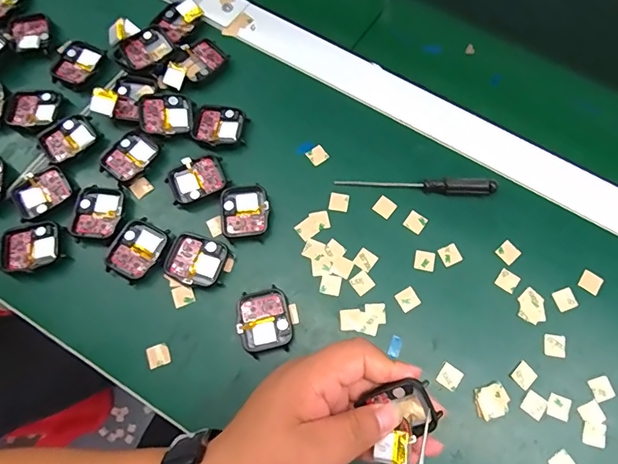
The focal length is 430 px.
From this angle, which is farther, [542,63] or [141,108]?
[542,63]

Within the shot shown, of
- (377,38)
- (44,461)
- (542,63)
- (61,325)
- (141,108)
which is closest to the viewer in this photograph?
(44,461)

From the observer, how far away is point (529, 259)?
1.100 ft

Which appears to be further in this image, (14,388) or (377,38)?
(14,388)

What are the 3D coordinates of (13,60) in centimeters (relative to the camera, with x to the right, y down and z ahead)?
(-26.7, -15.6, 41.9)

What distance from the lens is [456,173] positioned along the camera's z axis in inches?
14.11

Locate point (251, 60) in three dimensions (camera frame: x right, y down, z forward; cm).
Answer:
(-5.2, -15.9, 40.8)

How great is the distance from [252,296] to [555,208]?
10.08 inches

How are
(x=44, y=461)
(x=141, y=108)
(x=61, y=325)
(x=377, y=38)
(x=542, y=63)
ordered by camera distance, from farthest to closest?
(x=542, y=63) → (x=377, y=38) → (x=141, y=108) → (x=61, y=325) → (x=44, y=461)

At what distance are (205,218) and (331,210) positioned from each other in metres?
0.103

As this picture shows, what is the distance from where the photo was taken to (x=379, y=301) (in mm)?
332

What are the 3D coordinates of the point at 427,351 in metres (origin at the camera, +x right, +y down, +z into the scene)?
(0.090, 0.090, 0.319)

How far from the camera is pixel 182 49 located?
1.338ft

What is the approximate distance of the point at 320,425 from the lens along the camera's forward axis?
0.242 meters

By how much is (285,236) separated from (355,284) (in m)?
0.069

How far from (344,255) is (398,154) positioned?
0.100 meters

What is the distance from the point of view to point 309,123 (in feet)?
1.266

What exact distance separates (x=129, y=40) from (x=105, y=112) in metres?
0.071

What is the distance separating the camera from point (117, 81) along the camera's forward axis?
0.405 metres

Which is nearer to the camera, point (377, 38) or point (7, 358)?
point (377, 38)

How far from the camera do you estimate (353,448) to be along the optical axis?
244 mm

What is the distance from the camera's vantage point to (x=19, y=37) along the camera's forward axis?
0.427 m

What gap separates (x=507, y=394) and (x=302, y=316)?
16.0 cm
